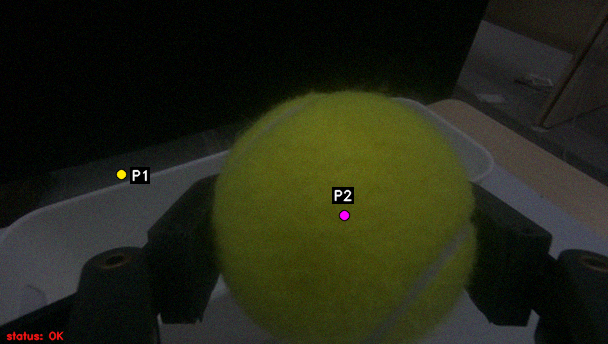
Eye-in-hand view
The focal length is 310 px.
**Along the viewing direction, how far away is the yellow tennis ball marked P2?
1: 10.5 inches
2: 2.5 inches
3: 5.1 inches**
2

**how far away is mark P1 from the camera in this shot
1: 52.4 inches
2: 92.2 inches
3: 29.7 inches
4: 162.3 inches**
1

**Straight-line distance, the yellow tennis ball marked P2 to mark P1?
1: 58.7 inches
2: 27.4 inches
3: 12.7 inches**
1

